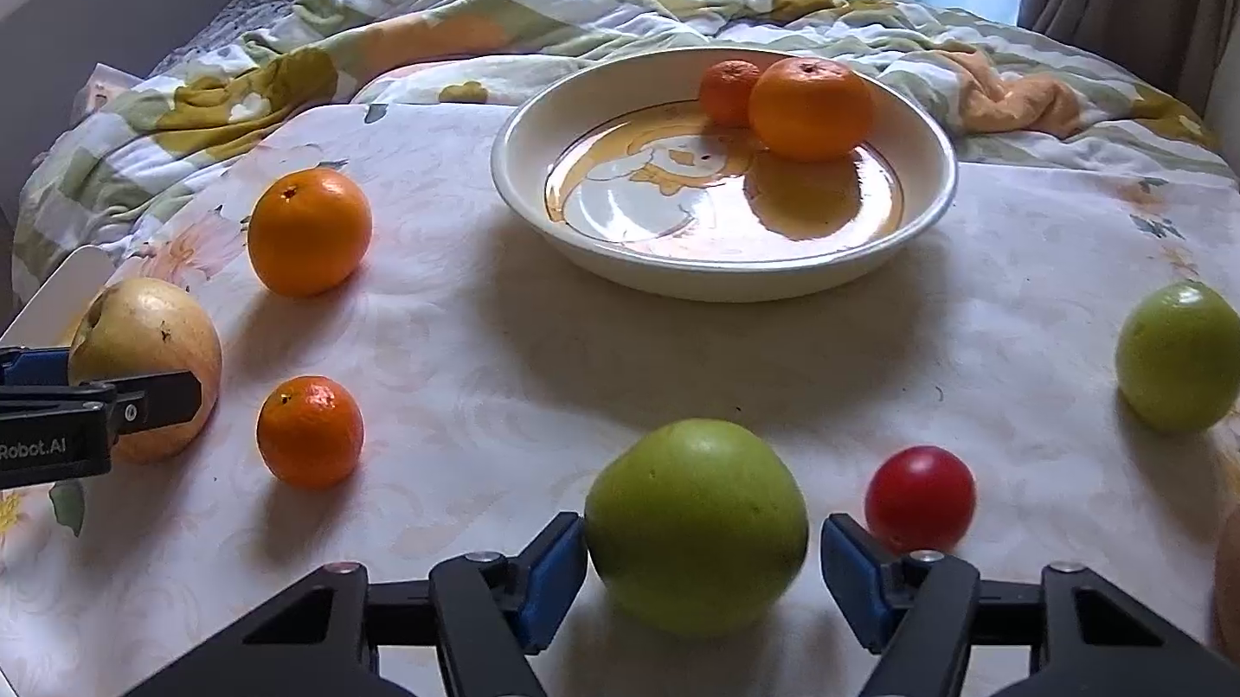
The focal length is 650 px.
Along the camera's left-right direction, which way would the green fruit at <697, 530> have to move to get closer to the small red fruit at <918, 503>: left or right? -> Right
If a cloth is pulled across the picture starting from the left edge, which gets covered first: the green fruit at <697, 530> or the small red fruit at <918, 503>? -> The green fruit
